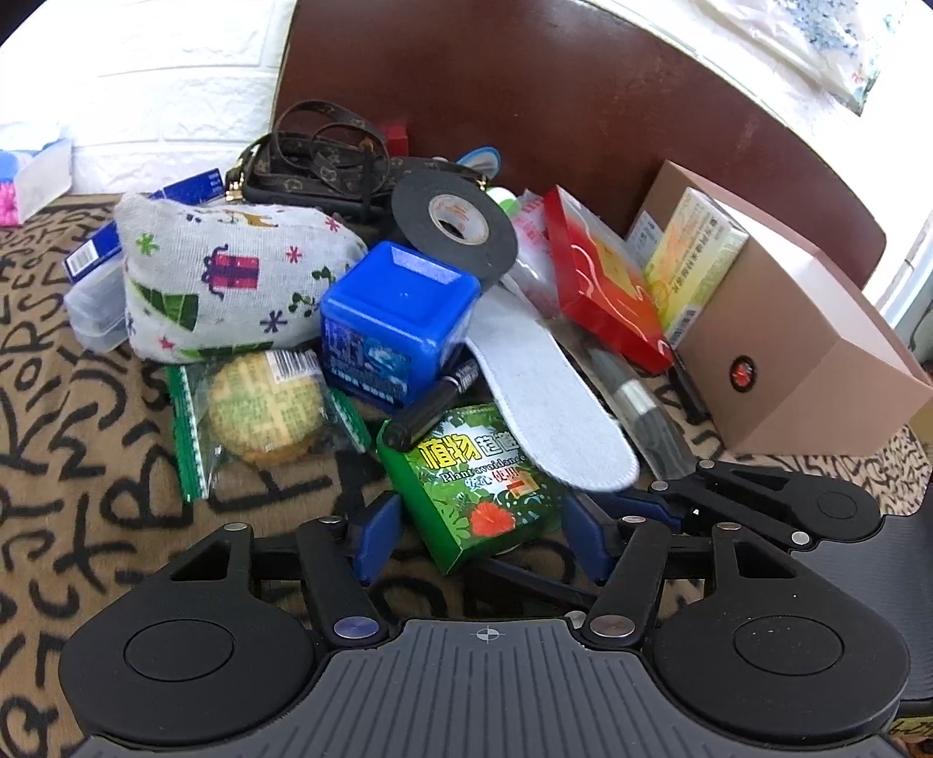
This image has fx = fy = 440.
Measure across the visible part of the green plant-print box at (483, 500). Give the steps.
True size ≈ 5.5 cm
Edges: (444, 416), (507, 549)
Size in pixels = √((507 − 444)² + (549 − 416)²) = 147 px
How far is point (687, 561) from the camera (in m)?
0.090
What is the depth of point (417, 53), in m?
0.272
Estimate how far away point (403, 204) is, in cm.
20.2
